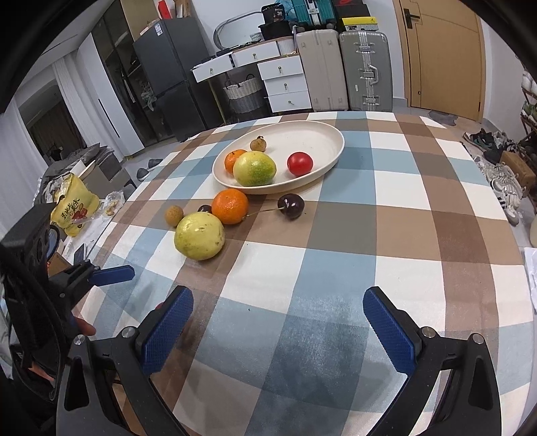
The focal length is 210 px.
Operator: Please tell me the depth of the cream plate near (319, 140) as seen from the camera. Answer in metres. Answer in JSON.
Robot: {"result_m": 0.338}
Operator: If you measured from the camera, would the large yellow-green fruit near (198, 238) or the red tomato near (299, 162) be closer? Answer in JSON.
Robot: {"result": "large yellow-green fruit"}
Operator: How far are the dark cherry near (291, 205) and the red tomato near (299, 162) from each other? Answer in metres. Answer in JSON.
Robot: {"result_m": 0.073}
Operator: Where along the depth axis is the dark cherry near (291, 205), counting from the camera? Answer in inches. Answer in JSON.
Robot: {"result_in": 9.0}
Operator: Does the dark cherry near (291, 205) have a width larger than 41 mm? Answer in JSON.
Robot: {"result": false}
